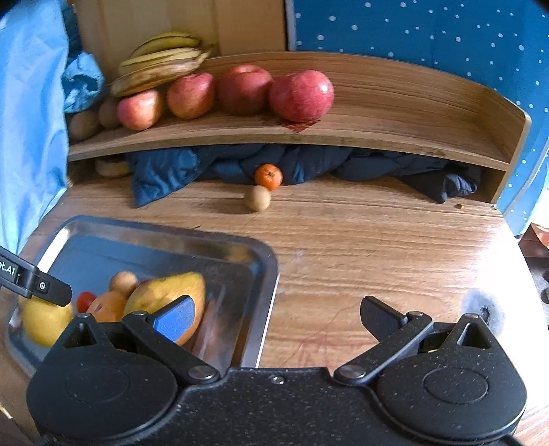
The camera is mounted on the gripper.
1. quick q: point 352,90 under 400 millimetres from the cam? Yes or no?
Yes
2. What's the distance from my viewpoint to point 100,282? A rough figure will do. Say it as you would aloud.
Two hundred fifteen millimetres
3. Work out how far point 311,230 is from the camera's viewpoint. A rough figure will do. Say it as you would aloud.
Two hundred forty-six millimetres
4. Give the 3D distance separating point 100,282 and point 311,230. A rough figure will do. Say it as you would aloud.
Two hundred twenty-two millimetres
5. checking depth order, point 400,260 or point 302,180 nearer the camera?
Point 400,260
